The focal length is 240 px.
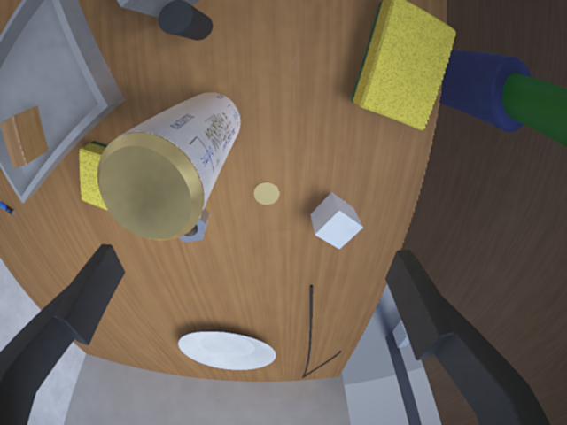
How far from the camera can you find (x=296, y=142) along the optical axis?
0.707ft

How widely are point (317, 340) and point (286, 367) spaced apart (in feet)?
0.548

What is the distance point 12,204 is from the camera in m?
0.228

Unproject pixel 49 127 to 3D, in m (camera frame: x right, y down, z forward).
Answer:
(-0.269, -0.098, 0.176)

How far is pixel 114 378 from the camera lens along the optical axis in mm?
523

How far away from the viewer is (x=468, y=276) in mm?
460

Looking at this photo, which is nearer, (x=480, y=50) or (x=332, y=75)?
(x=332, y=75)

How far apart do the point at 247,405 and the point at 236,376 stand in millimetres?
92

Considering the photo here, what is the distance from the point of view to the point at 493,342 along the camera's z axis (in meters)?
0.337

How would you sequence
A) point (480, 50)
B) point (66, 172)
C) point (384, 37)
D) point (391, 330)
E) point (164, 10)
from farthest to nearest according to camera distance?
point (391, 330), point (480, 50), point (66, 172), point (384, 37), point (164, 10)

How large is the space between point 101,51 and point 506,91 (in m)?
0.401

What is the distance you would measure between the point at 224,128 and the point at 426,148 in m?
0.202

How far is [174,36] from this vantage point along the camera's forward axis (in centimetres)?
15.4

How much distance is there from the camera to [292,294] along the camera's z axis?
0.338 meters

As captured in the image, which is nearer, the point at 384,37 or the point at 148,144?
the point at 148,144

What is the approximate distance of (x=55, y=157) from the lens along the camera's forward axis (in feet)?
0.564

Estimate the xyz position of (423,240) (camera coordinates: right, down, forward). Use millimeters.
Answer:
(439, 88, 680)

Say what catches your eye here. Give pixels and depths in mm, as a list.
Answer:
- cylinder (184, 20): 109 mm
- block (26, 136): 150 mm
- can (168, 166): 83 mm
- cube (335, 220): 224 mm
- tray (55, 86): 153 mm
- coin (266, 193): 242 mm
